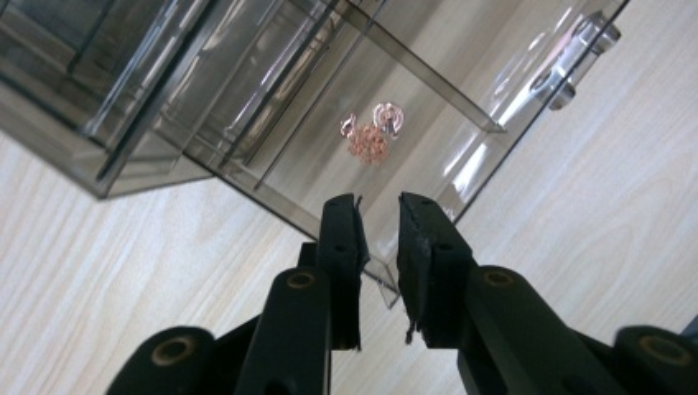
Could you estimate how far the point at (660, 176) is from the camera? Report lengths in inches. around 7.2 in
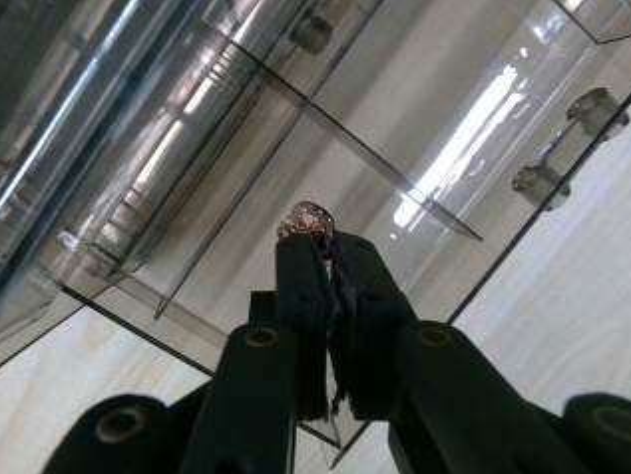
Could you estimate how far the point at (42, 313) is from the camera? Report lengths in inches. around 3.6 in
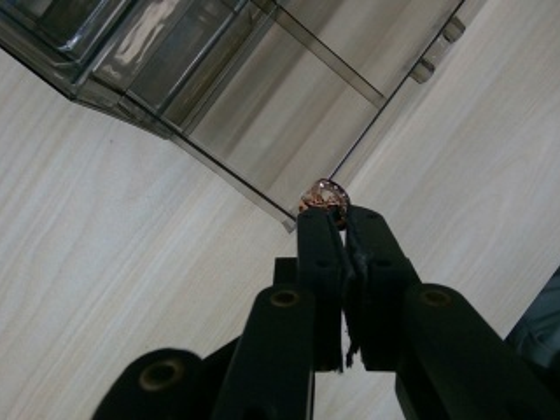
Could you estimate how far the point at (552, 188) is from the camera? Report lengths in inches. around 9.0 in
